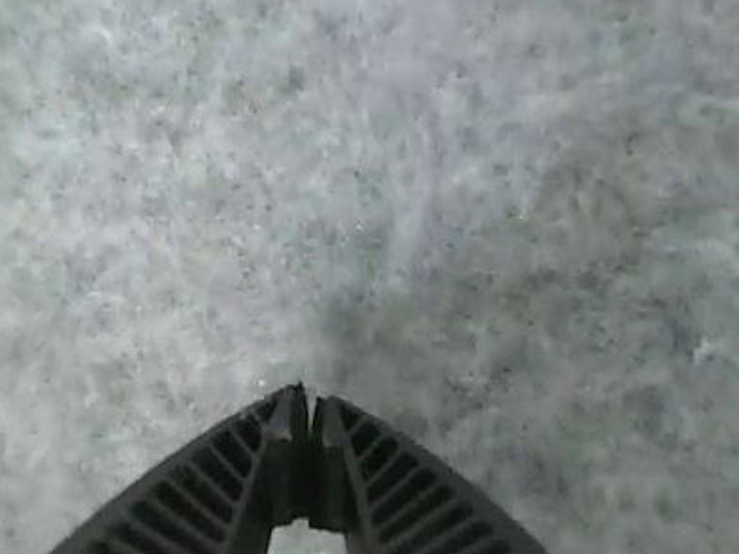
**Question:** Has the point at column 504, row 200 got more than 26cm of space between it and the camera?
A. No B. Yes
**Answer:** A.

**Question:** Please tell me the depth of the point at column 49, row 334 as seen from the camera.
A. 29.4cm B. 58.9cm C. 14.7cm
**Answer:** C.

**Question:** Distance of the point at column 308, row 83 from the lens?
A. 14.6cm B. 28.1cm C. 54.1cm D. 104.1cm
**Answer:** A.

**Question:** Estimate the distance between the camera and the point at column 617, row 370.
A. 13.8cm B. 6.4cm
**Answer:** A.

**Question:** Distance of the point at column 74, row 296 from the lens?
A. 70.0cm B. 14.7cm C. 32.0cm
**Answer:** B.

**Question:** What's the distance from my viewpoint to the point at column 63, row 181?
A. 9.6cm B. 6.3cm C. 14.8cm D. 4.1cm
**Answer:** C.

**Question:** Checking: how far is the point at column 51, row 0 from my camera right now?
A. 15.1cm B. 9.6cm
**Answer:** A.

**Question:** How much distance lies between the point at column 49, row 334 and the point at column 51, row 0, point to point?
A. 5.9cm B. 9.8cm
**Answer:** A.

